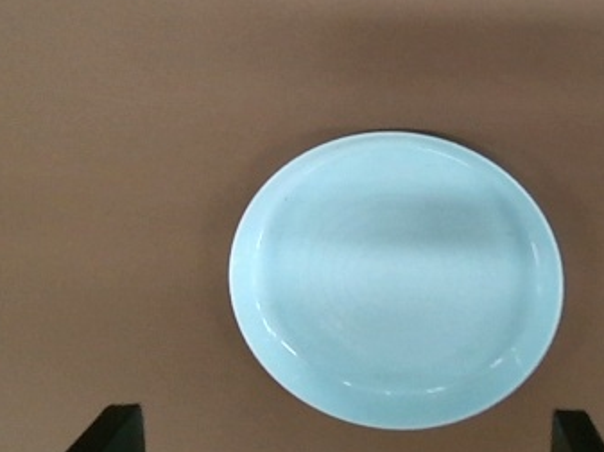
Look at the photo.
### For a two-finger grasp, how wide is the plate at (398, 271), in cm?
18.5 centimetres

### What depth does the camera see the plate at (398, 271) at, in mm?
397 millimetres

